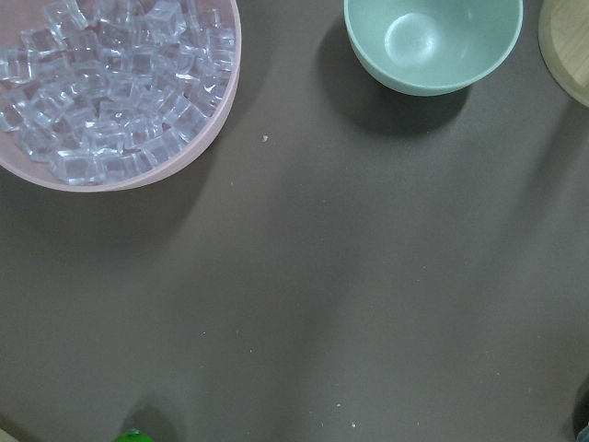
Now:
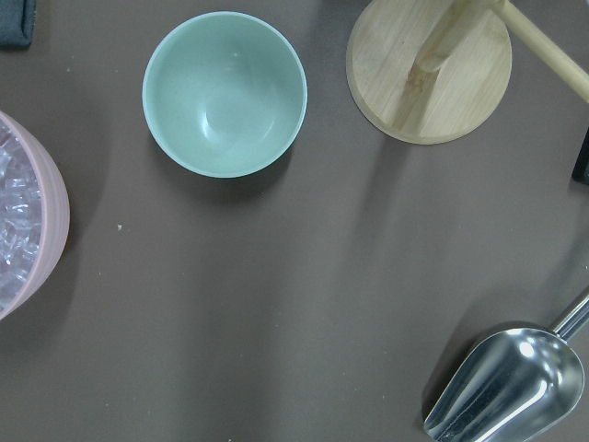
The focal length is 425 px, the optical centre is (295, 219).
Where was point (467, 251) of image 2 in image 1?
out of view
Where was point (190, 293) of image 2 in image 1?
[326, 223]
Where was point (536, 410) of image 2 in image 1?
out of view
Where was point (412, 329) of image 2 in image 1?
[575, 315]
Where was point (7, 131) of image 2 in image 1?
out of view
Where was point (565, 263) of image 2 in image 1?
out of view
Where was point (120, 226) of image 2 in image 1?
[265, 137]
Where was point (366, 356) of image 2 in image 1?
[516, 337]
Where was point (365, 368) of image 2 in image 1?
[513, 351]
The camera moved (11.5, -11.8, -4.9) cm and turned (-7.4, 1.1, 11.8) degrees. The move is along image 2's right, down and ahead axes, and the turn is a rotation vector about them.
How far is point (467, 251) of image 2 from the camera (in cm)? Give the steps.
In image 1: out of view, so can't triangulate
Depth by eye: about 39.8 cm
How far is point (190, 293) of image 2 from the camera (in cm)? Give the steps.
In image 1: (326, 223)
Lens distortion: small
Corrected for the turn = (326, 223) rotated by (7.4, -1.1, -11.8) degrees = (313, 163)
Disparity in y = 163 - 293 = -130 px
Pixels from centre = 163 - 219 = -56 px
Depth = (focal length * move down - pixels from centre * move ahead) / disparity = (425 * (-11.8) - (-56) * (-4.9)) / (-130) = (-5015 - 274.4) / (-130) = -5289.4 / (-130) = 40.7 cm
